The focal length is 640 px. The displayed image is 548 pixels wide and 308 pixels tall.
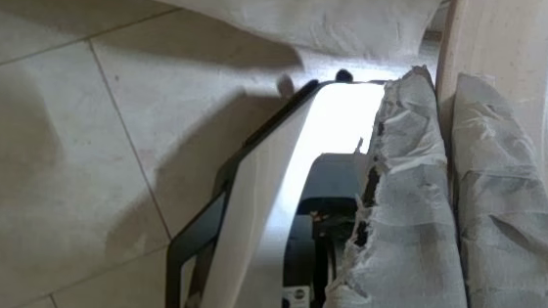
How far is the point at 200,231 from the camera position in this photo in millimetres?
797

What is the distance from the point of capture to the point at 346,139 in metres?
0.800

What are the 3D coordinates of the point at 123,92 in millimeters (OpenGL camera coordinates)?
(-213, 91, -982)

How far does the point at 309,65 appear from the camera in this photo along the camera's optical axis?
102.4 centimetres

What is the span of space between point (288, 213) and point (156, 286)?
1.066 ft

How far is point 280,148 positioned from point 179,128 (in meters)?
0.262

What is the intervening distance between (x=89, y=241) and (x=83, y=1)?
34.7 centimetres

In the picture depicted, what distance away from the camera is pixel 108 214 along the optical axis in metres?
0.999

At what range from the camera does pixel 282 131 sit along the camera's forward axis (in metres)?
0.789

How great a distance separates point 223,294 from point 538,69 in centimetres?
68.6

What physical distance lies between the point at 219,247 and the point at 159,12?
383 millimetres

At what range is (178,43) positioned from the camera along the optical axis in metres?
0.988

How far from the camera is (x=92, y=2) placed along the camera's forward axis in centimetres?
95.7

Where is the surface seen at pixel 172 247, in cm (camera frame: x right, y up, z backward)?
(-11.6, -11.1, -79.7)

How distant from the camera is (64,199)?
3.230 ft

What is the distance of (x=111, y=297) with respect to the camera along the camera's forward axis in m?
1.012

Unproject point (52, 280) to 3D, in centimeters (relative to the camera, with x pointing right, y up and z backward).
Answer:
(-31.1, -18.1, -99.4)

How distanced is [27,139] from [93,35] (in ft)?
0.562
